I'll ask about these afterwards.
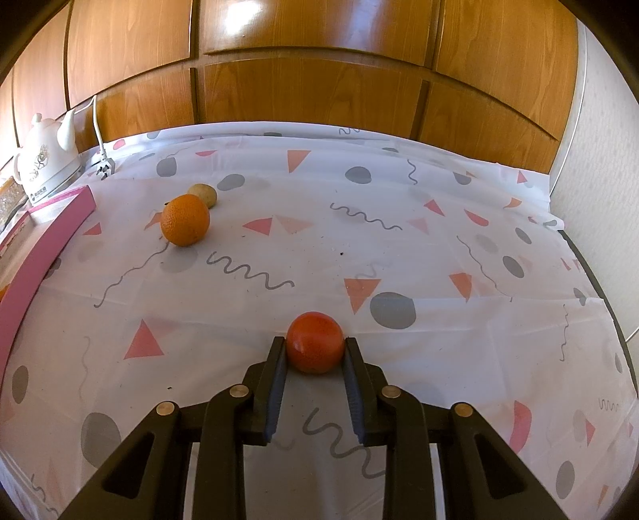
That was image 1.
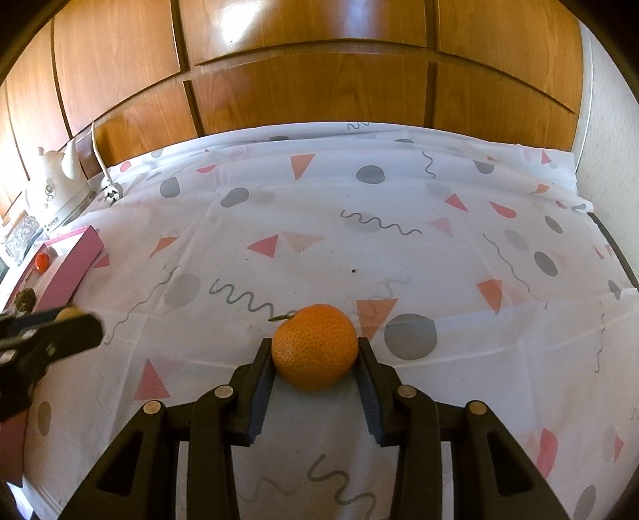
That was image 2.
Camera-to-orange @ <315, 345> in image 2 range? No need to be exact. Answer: roughly 9 cm
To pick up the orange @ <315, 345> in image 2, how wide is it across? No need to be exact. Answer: roughly 4 cm
